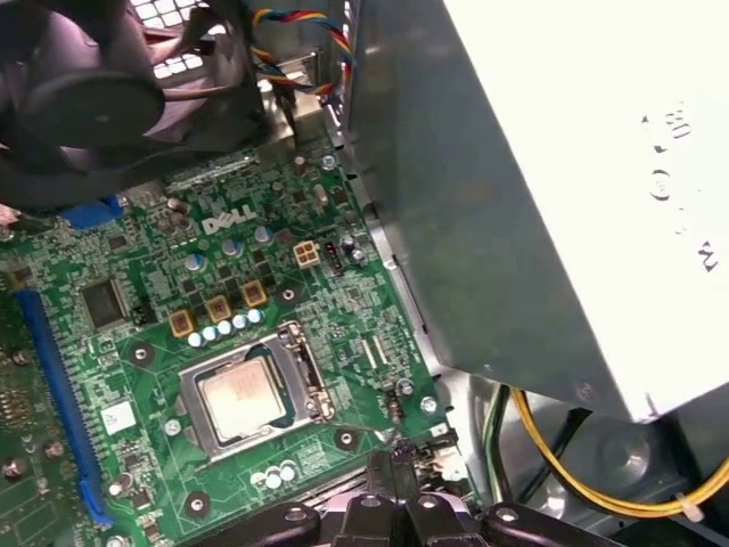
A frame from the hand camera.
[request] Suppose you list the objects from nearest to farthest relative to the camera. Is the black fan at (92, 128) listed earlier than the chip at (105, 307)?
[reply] yes
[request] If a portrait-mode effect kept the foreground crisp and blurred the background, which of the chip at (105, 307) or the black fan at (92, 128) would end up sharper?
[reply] the black fan
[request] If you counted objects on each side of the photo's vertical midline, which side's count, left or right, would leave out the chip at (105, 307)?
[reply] right
